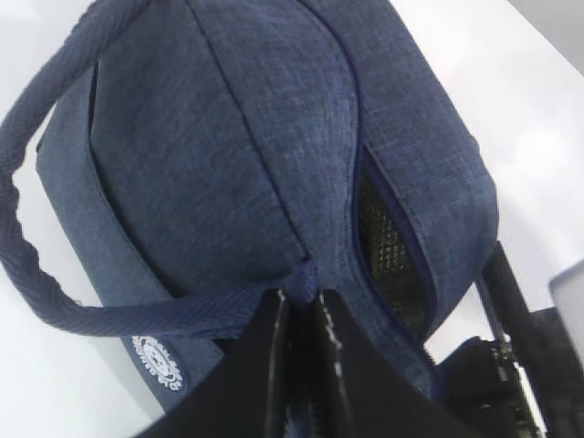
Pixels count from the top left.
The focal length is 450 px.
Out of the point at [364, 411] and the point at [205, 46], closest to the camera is the point at [364, 411].
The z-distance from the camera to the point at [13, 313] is 26.5 centimeters.
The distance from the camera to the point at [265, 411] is 6.7 centimeters.
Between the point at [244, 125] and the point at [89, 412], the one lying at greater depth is the point at [89, 412].
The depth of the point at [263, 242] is 12.2 centimeters.
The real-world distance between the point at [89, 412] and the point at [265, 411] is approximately 23.2 centimeters.
